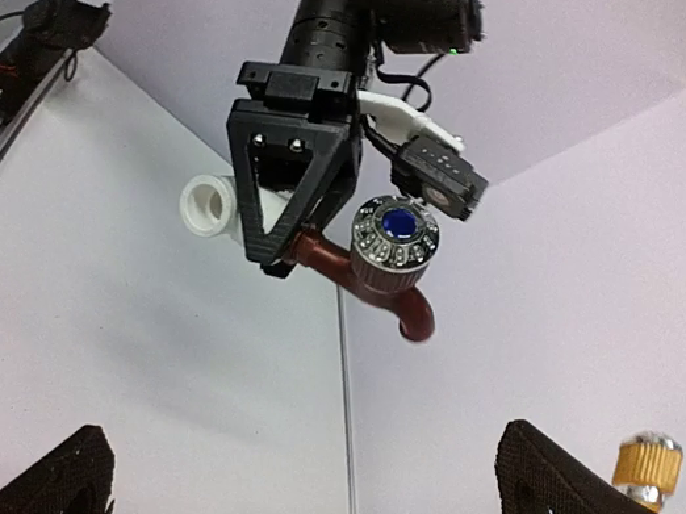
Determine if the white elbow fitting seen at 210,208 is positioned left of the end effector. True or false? True.
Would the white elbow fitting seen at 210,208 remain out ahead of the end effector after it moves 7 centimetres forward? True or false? True.
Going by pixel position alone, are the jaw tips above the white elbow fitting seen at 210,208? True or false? False.
